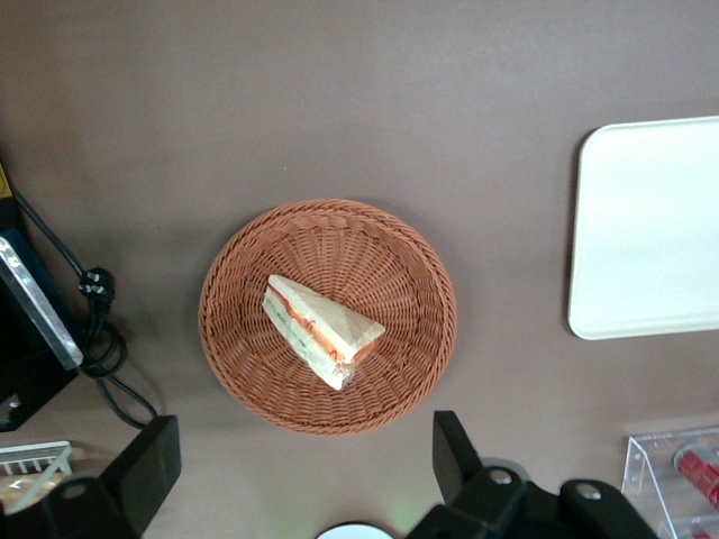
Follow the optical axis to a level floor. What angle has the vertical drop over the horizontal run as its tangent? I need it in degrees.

73

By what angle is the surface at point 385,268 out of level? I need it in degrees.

7

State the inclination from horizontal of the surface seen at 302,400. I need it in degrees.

55

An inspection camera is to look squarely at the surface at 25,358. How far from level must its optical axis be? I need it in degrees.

1

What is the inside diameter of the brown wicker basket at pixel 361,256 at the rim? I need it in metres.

0.272

